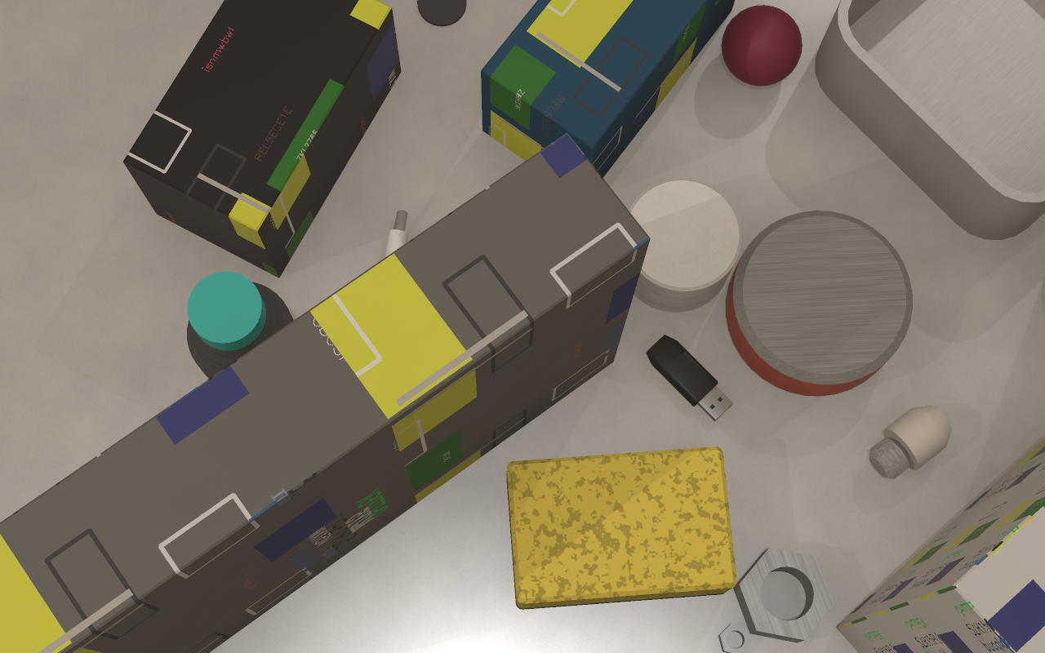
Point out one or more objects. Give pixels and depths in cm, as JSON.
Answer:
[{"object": "sponge", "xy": [620, 527], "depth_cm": 74.2}, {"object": "nut", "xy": [811, 585], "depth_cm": 75.4}]

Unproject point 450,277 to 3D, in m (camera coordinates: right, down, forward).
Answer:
(-0.026, -0.018, 0.597)

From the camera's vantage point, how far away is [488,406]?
681mm

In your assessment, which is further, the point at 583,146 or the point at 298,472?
the point at 583,146

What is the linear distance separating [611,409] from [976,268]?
0.638 ft

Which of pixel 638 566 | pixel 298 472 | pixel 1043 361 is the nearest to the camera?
pixel 298 472

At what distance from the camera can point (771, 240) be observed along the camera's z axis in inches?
30.59

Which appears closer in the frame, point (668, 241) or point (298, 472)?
point (298, 472)

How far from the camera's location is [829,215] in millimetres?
782

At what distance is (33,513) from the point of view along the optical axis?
574 millimetres

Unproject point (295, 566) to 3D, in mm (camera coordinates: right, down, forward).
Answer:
(-98, 103, 710)

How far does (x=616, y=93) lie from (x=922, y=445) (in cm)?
21.7

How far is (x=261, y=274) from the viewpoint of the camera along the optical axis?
2.643 ft

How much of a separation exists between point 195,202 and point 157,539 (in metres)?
0.215

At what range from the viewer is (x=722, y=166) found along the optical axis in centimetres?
82.3

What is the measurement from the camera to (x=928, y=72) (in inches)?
32.83

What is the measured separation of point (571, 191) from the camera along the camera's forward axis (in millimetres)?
606

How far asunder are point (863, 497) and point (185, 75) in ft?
1.224
